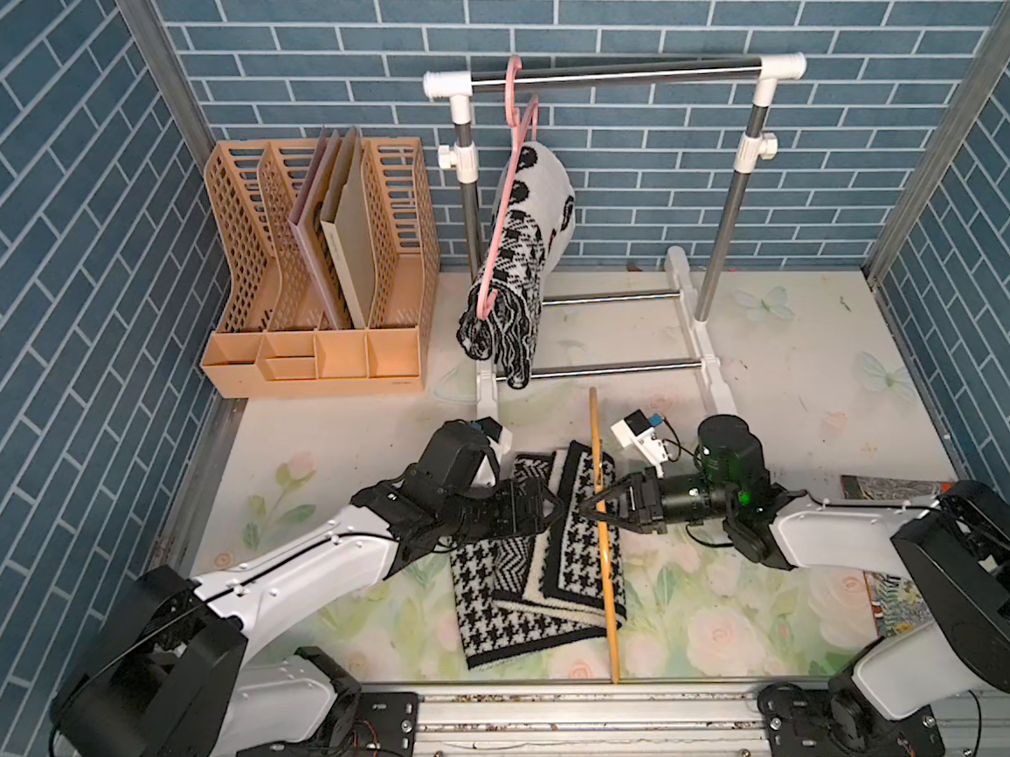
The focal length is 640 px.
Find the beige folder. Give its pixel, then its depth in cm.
(348, 232), 89.4 cm
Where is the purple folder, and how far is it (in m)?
(317, 248), 0.919 m
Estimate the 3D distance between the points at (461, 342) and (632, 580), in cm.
39.4
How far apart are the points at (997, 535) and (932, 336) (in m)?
0.714
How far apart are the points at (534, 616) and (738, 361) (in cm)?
54.5
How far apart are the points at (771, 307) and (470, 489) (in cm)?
71.9
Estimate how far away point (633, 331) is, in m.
1.140
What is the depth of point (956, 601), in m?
0.461
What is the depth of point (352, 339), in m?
1.025
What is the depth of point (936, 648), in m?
0.528
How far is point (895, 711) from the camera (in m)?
0.618
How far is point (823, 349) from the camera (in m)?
1.128
